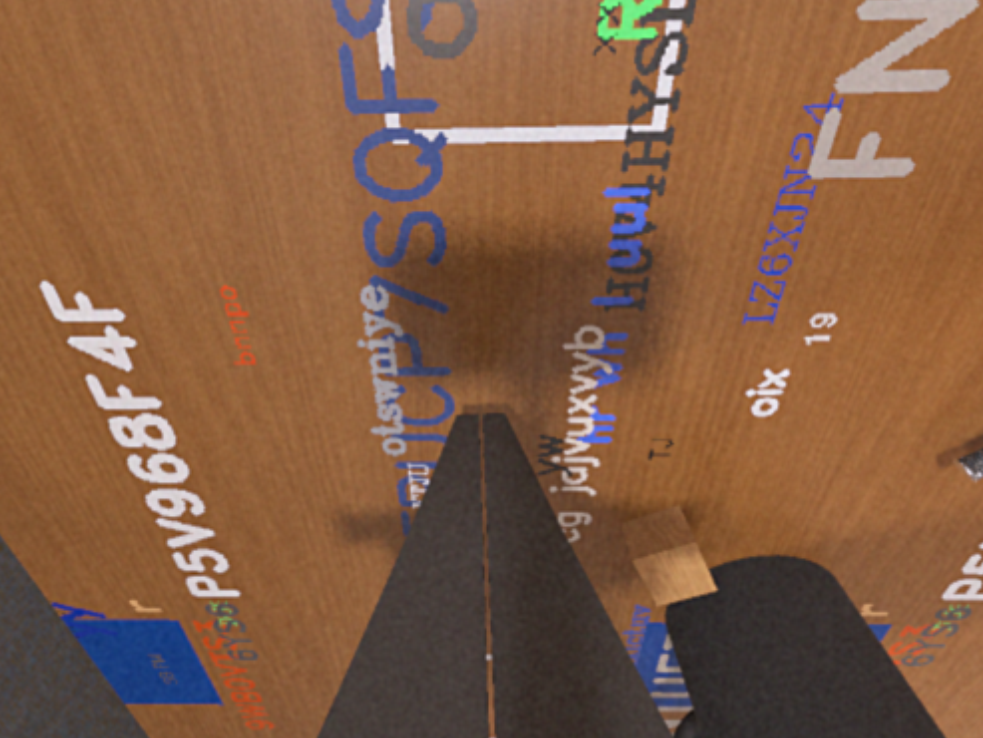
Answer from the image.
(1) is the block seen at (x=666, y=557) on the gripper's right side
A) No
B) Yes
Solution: B
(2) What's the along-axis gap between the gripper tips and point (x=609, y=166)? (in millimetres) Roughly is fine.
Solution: 12 mm
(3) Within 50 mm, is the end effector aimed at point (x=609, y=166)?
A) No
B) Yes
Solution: A
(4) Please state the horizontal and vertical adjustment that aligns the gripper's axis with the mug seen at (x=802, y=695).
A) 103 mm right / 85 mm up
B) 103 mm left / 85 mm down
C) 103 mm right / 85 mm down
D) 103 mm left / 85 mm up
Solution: C
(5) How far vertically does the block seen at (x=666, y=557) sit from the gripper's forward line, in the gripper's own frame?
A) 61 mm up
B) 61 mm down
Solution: B
